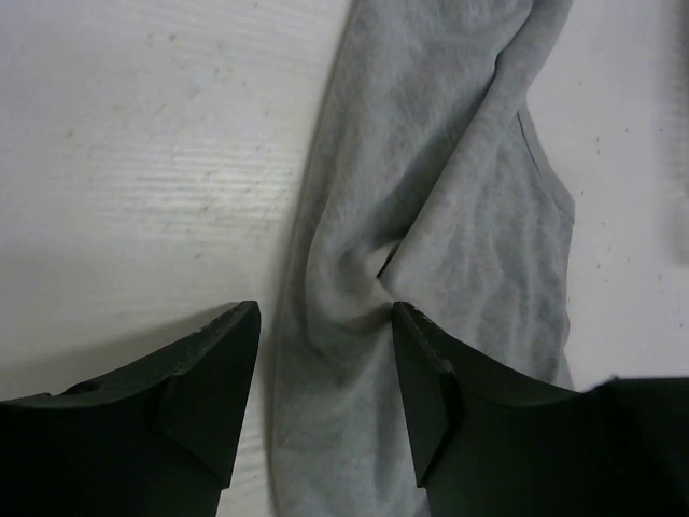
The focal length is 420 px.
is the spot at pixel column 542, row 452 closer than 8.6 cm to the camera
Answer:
yes
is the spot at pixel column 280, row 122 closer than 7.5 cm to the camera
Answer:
no
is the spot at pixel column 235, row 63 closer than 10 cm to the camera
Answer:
no
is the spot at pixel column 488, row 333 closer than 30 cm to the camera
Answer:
yes
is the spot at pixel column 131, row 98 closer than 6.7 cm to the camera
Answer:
no
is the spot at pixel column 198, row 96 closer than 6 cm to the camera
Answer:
no
